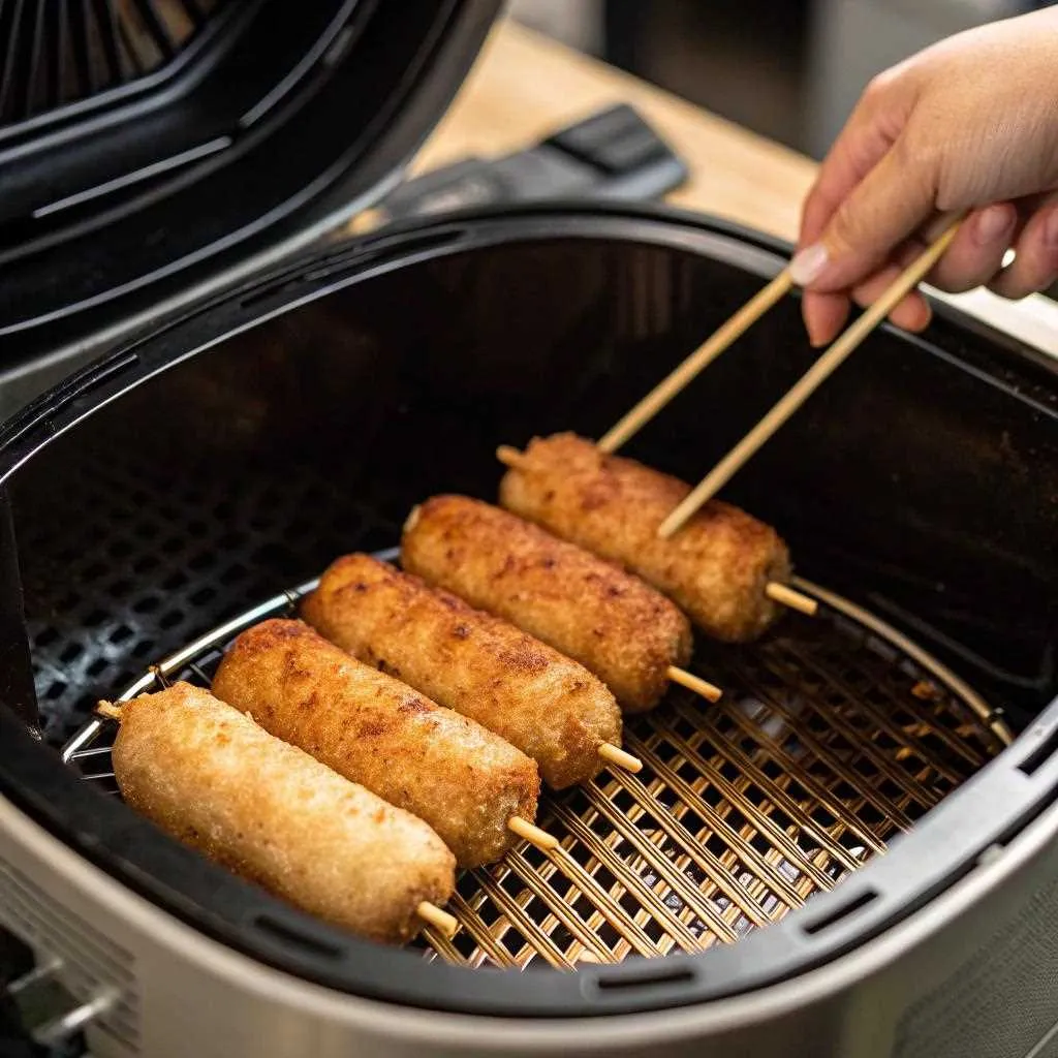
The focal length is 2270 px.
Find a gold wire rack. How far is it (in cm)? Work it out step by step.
Pixel: (704, 794)
Opposite edges: (94, 781), (1008, 743)
Apparent size = sqrt((1008 - 94)^2 + (781 - 743)^2) = 915 px
Actual size: about 24.4 cm
Depth = focal length * actual size / apparent size = 2270 * 24.4 / 915 = 60.5 cm
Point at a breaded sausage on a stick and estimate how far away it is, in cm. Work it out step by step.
Pixel: (277, 813)
Opposite edges: (99, 709), (452, 919)
Apparent size = sqrt((452 - 99)^2 + (919 - 709)^2) = 411 px
Actual size: about 9.9 cm
Depth = focal length * actual size / apparent size = 2270 * 9.9 / 411 = 54.7 cm
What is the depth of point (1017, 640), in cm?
63.3
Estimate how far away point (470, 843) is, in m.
0.564
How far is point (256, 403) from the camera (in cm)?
64.1
